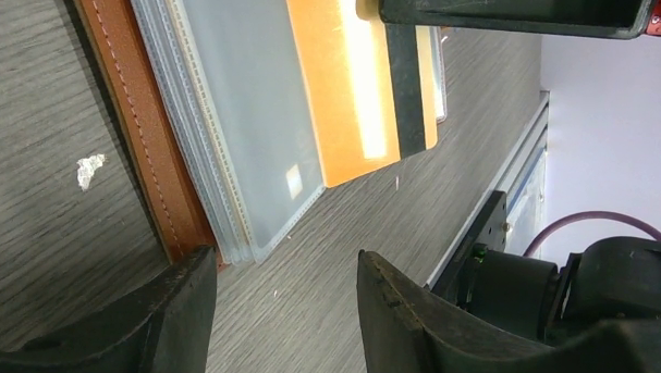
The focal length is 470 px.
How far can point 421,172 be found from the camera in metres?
0.302

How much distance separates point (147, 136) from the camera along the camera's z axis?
0.403 feet

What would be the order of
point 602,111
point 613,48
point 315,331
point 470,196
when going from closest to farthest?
point 315,331 < point 470,196 < point 613,48 < point 602,111

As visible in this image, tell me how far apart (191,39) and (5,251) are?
6.8cm

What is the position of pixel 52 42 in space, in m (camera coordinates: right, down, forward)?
(-0.065, -0.034, 0.105)

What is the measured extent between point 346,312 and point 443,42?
0.177 meters

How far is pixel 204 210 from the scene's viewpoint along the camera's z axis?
0.139 metres

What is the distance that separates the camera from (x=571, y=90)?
0.582m

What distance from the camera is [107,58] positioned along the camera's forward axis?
112 millimetres

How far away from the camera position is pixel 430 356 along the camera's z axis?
0.071 metres

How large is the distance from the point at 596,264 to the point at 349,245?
7.77 inches

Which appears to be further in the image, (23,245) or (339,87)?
(339,87)

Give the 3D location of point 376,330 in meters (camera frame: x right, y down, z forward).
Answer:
(0.011, 0.034, 0.111)

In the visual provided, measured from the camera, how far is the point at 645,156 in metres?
0.576

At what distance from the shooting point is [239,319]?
6.85 inches

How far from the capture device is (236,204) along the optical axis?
14.2 cm

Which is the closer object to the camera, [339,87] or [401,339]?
[401,339]

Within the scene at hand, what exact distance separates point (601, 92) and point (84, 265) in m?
0.596

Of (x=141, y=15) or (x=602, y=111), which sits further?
(x=602, y=111)

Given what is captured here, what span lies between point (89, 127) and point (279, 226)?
68mm

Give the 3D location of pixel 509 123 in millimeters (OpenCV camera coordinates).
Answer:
(168, -59, 462)

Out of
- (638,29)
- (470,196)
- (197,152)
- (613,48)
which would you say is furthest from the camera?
(613,48)

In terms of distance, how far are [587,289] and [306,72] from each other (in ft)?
0.849
